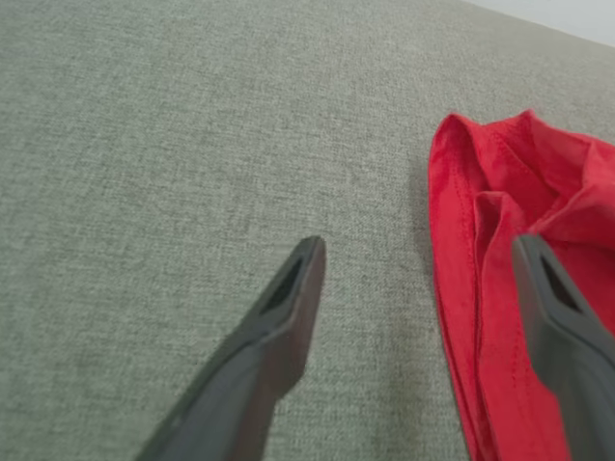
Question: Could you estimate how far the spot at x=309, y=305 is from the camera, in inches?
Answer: It's about 4 in away.

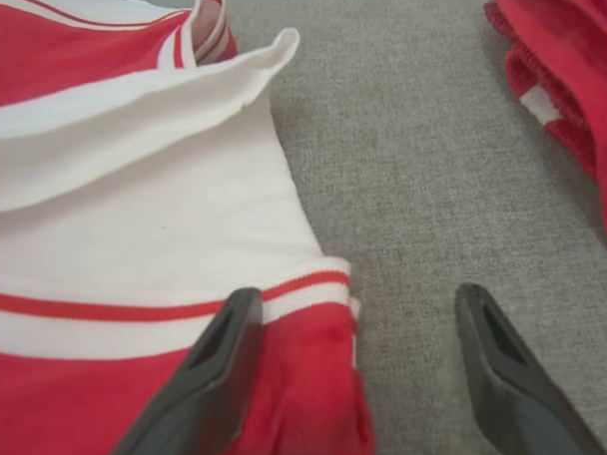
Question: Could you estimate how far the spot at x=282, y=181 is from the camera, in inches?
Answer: It's about 6 in away.

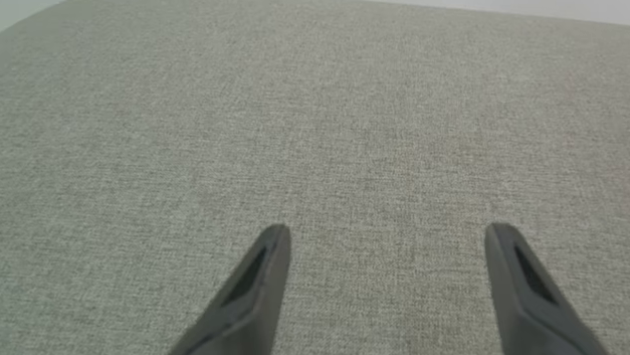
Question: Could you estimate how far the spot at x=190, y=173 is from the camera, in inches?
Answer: It's about 8 in away.

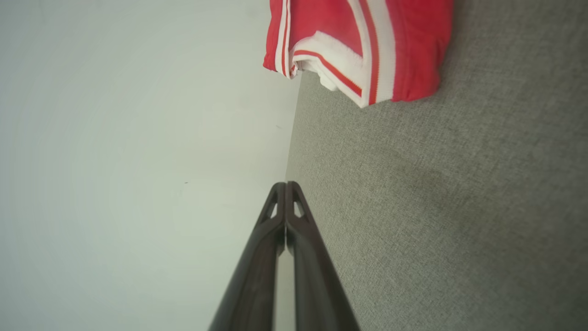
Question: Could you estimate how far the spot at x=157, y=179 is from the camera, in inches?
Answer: It's about 22 in away.

